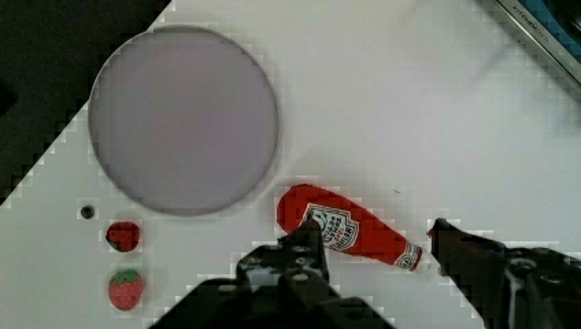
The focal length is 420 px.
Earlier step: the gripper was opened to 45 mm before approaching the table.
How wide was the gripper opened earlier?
45 mm

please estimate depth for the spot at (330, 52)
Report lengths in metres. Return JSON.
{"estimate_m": 0.567}

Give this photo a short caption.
Robot gripper reaching for a red bottle

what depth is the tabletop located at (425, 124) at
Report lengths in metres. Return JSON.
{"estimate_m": 0.571}

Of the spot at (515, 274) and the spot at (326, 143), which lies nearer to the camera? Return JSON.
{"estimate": "spot at (515, 274)"}

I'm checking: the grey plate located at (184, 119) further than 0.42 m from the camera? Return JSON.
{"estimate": true}

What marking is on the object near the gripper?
It has a dark label with pale lettering and a light border.

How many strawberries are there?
Two

